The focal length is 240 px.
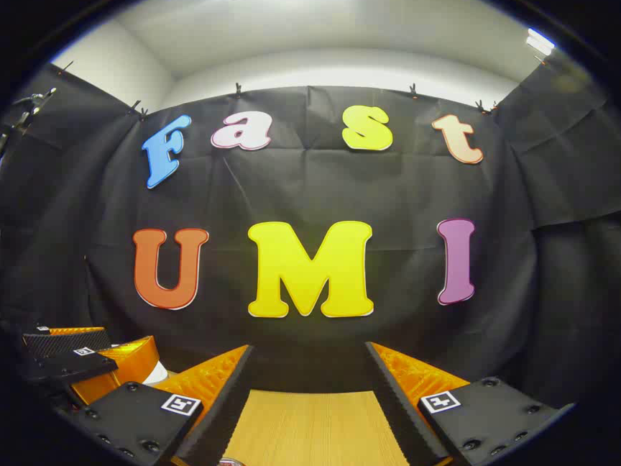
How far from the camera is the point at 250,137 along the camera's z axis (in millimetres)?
765

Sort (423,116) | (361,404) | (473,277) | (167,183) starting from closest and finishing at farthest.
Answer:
1. (361,404)
2. (473,277)
3. (167,183)
4. (423,116)

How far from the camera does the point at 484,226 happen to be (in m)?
0.681

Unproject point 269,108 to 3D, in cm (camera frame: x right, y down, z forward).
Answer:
(-17.2, -59.2, 82.6)

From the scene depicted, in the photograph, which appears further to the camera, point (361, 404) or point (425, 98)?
point (425, 98)

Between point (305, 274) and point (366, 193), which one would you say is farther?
point (366, 193)

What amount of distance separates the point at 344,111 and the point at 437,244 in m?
0.694

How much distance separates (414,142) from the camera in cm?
80.8

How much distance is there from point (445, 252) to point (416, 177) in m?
0.318

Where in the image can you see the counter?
(310, 432)

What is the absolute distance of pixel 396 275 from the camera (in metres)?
0.617

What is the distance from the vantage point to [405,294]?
1.972 feet

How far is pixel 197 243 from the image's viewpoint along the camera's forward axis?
64.3 cm

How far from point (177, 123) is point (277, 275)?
90.0cm

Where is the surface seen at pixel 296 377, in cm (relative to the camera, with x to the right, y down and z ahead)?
(-4.3, 48.6, 56.1)

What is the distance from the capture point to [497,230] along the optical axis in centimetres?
67.9

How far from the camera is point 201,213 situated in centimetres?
67.4

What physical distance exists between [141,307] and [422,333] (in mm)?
914
